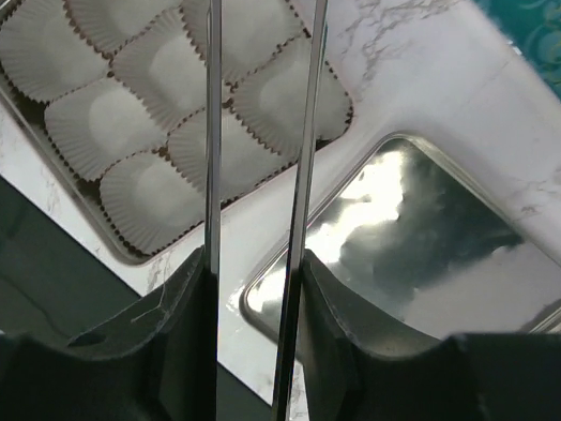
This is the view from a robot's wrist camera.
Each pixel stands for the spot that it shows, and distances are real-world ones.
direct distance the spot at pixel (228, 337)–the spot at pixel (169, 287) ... 252 mm
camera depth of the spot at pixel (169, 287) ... 105 mm
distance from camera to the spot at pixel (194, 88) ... 282 mm
